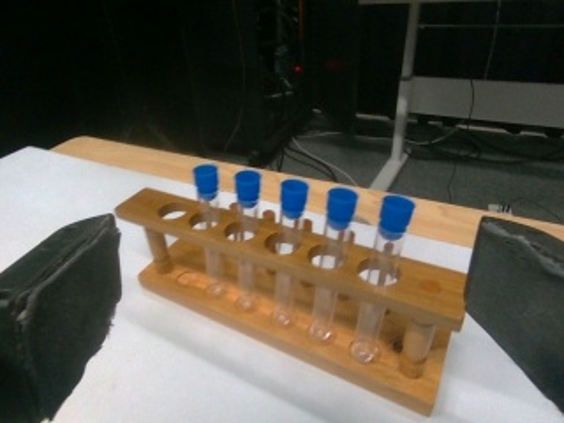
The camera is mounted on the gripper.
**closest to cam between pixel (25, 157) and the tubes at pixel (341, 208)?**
The tubes at pixel (341, 208)

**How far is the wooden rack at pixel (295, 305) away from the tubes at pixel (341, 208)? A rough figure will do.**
11 cm

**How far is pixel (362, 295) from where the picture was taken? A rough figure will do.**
21 cm

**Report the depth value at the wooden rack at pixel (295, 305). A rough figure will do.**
29 cm

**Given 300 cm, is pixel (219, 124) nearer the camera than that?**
Yes

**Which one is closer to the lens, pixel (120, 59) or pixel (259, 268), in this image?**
Pixel (259, 268)

